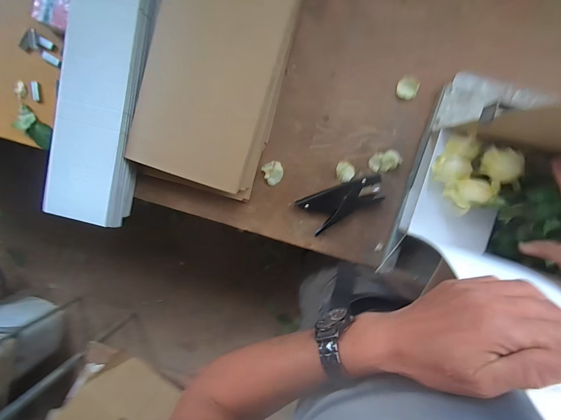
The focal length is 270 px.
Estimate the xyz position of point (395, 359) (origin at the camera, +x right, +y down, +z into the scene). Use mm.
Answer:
(96, 125, 229)

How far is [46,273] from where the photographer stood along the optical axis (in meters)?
1.301

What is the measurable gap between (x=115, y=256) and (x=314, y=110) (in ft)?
4.495

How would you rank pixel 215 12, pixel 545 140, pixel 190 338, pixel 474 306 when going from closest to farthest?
pixel 474 306 < pixel 545 140 < pixel 215 12 < pixel 190 338

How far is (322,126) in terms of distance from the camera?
50.1 centimetres

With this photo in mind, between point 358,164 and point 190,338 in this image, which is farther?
point 190,338

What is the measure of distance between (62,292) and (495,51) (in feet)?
5.785

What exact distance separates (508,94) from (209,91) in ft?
1.666

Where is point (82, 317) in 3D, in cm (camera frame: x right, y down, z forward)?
(-97.3, 52.8, 134.8)

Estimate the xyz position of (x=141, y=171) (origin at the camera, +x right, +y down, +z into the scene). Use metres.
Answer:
(-0.270, -0.074, 0.532)

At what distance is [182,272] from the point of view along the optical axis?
4.584 ft

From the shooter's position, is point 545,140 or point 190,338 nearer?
point 545,140

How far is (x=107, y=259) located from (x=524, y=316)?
161.7 cm

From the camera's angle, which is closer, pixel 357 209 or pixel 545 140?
pixel 545 140

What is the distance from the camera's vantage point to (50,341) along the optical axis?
123.9 cm

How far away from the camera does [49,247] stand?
1257 millimetres

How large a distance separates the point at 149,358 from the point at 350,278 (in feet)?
4.136

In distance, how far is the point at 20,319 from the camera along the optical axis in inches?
45.37

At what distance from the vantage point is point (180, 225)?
4.548 ft

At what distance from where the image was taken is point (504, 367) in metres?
0.189

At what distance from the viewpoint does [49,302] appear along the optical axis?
4.171ft

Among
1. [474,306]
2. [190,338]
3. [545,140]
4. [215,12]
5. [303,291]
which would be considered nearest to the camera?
[474,306]

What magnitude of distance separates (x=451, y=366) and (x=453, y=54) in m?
0.504
